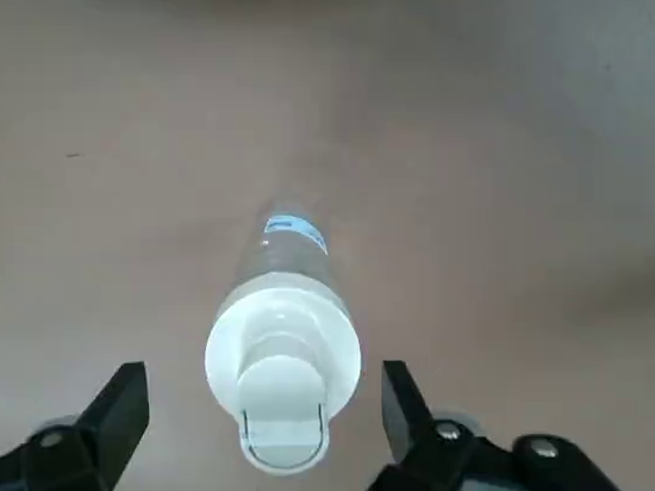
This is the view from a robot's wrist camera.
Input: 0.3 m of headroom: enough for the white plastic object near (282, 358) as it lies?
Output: Yes.
